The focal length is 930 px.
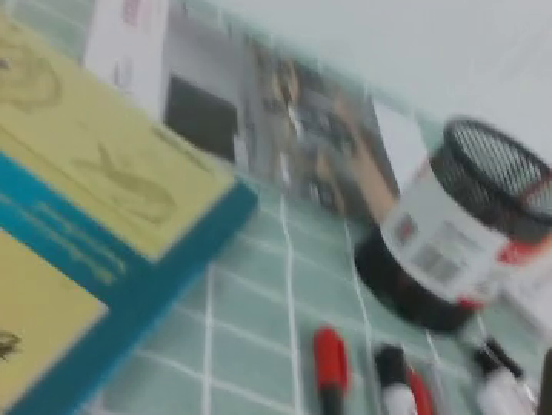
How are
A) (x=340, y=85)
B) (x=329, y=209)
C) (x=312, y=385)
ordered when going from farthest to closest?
(x=340, y=85) > (x=329, y=209) > (x=312, y=385)

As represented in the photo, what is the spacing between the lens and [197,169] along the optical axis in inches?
19.71

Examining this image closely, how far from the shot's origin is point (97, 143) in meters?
0.468

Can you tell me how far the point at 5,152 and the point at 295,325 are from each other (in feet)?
0.552

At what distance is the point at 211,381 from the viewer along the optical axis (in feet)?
1.351

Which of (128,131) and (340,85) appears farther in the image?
(340,85)

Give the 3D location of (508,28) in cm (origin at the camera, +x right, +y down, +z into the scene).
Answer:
(19.7, -15.3, 80.2)

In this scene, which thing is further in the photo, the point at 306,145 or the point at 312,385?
the point at 306,145

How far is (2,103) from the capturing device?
1.472 feet

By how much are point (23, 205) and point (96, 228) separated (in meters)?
0.033

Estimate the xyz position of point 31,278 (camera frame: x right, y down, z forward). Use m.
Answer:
(-0.097, 0.028, 0.367)

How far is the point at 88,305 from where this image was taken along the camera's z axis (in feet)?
1.223

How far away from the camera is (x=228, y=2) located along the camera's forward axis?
783mm

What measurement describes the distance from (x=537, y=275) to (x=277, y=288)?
0.270m

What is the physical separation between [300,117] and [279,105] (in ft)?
0.061

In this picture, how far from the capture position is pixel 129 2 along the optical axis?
0.690 metres

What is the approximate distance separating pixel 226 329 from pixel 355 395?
0.073 metres

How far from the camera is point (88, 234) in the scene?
1.335 ft

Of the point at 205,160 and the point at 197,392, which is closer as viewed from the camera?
the point at 197,392

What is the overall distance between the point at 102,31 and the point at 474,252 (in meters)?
0.289

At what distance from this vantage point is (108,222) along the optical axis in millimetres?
422

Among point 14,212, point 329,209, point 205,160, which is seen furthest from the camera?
point 329,209

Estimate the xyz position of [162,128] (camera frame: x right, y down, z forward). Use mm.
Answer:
(-63, -44, 513)
